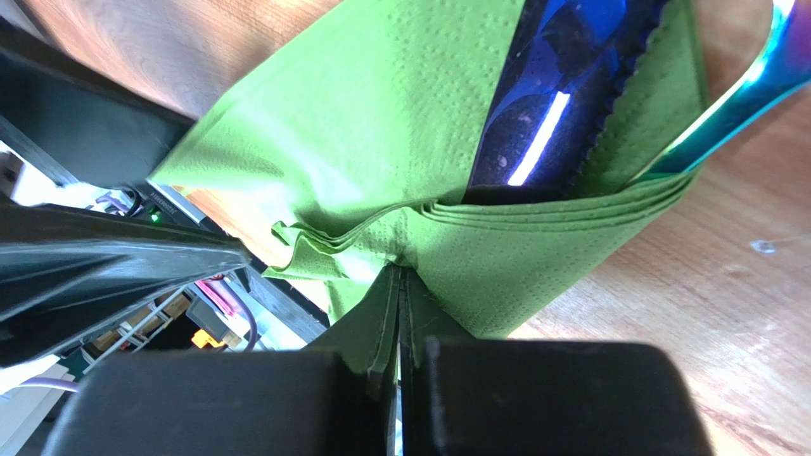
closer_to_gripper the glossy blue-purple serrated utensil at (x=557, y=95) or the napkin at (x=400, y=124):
the napkin
